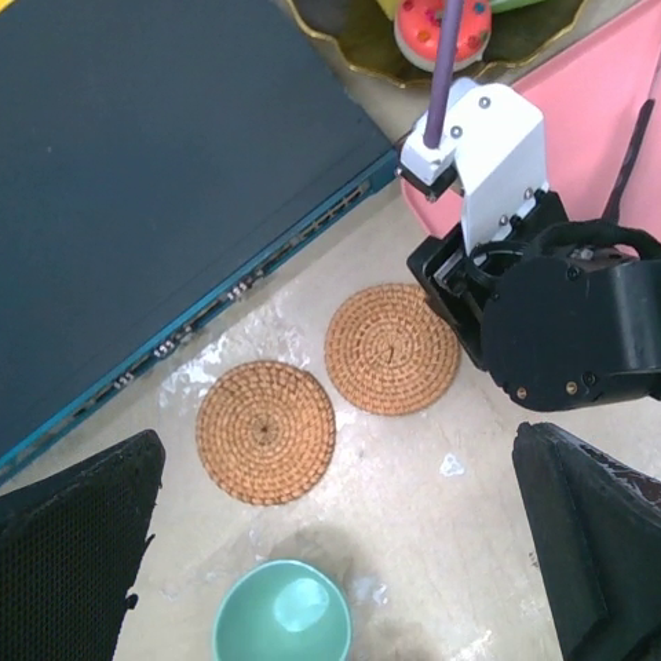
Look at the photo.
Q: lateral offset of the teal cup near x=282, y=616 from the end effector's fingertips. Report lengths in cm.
6.2 left

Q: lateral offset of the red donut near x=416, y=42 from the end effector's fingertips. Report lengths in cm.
3.4 right

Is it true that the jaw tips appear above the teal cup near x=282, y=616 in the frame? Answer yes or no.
Yes

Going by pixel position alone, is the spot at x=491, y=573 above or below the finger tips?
Below

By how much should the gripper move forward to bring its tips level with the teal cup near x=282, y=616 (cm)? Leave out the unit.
5.6

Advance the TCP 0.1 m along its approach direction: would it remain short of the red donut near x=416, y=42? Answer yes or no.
Yes

